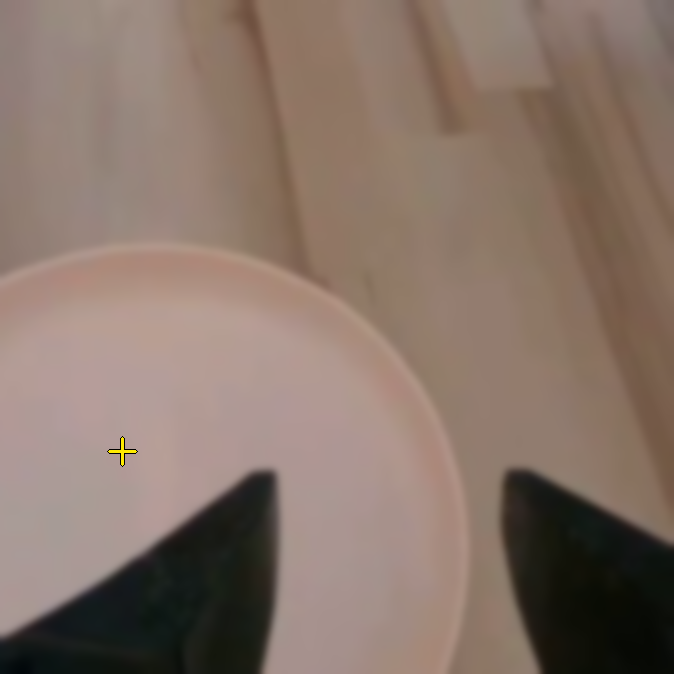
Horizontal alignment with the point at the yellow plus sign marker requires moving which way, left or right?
Left, judging by the image.
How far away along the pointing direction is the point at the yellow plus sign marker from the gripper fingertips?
About 10.3 centimetres, forward only.
